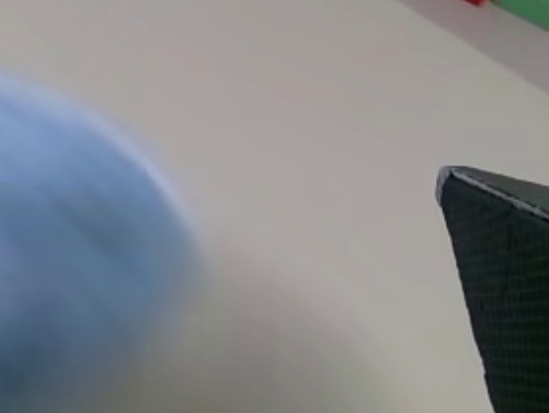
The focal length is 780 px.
**For the point at <520, 190> and the point at <111, 190>, whose distance to the camera is larger?**
The point at <111, 190>, it's more distant.

**How far does the point at <461, 251> lie from the point of view of this shot? No need to be exact.**
That's 10 centimetres.

**Of the two, the point at <548, 358> and the point at <484, 48>, which one is farther back?**
The farther one is the point at <484, 48>.

**how far away is the point at <111, 190> from the point at <461, 251>
No need to be exact.**
Looks like 12 centimetres.

